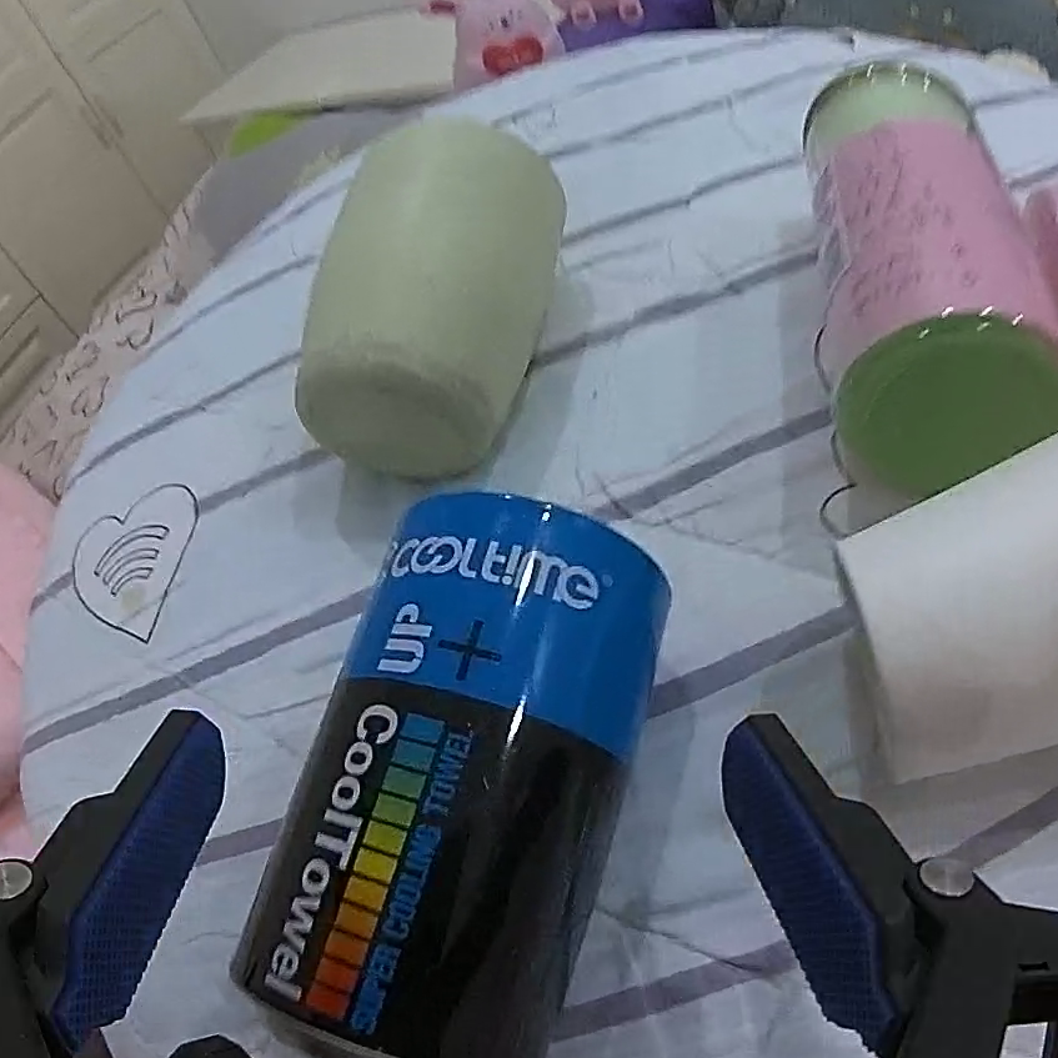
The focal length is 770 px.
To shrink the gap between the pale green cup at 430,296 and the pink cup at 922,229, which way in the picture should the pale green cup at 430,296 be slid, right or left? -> Right
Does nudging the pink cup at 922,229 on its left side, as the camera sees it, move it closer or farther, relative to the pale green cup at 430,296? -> Farther
